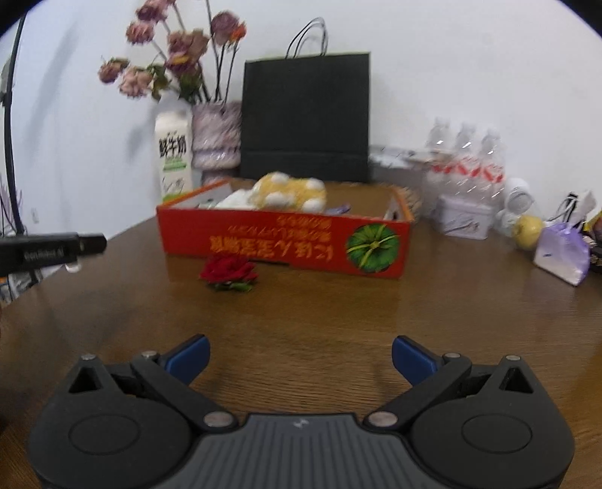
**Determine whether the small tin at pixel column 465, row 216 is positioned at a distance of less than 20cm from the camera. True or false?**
false

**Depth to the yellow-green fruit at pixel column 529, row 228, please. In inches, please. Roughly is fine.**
Roughly 15in from the viewpoint.

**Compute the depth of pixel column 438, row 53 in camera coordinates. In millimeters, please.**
Roughly 414mm from the viewpoint.

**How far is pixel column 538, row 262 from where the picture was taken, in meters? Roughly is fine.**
Roughly 0.35m from the viewpoint.

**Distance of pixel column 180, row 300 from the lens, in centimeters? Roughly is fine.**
27cm from the camera.

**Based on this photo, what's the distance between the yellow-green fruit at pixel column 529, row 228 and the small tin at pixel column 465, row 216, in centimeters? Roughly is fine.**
I get 13cm.

